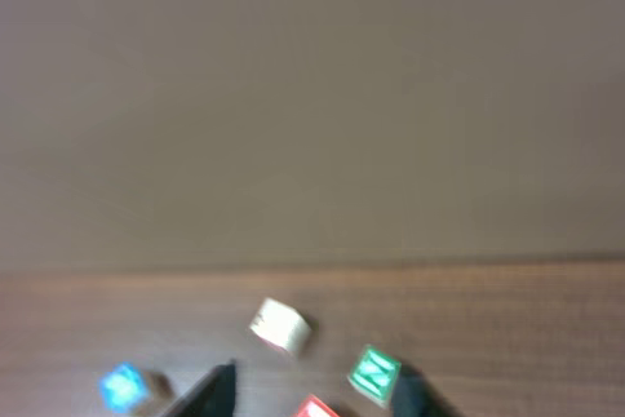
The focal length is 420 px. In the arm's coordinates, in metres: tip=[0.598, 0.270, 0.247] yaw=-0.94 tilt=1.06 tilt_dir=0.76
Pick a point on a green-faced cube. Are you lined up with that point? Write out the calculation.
Green-faced cube: pixel (375, 373)
Going straight down, the gripper lands: below the image
Error right in the image ≈ -0.006 m
Error up in the image ≈ 0.069 m
Image right, in the arm's axes = (cos(yaw), sin(yaw)) = (cos(-0.94), sin(-0.94)) = (0.590, -0.808)
Image up, in the arm's axes = (-sin(yaw), cos(yaw)) = (0.808, 0.590)
Move = error right · image right + error up · image up = -0.006 · (0.590, -0.808) + 0.069 · (0.808, 0.590) = (0.052, 0.046) m
Goal = tip + move = (0.598, 0.270) + (0.052, 0.046) = (0.650, 0.316) m
Distance to move = √(0.052² + 0.046²) = 0.069 m
Lined up (within 0.02 m)? 0.069 ≥ 0.02, so no
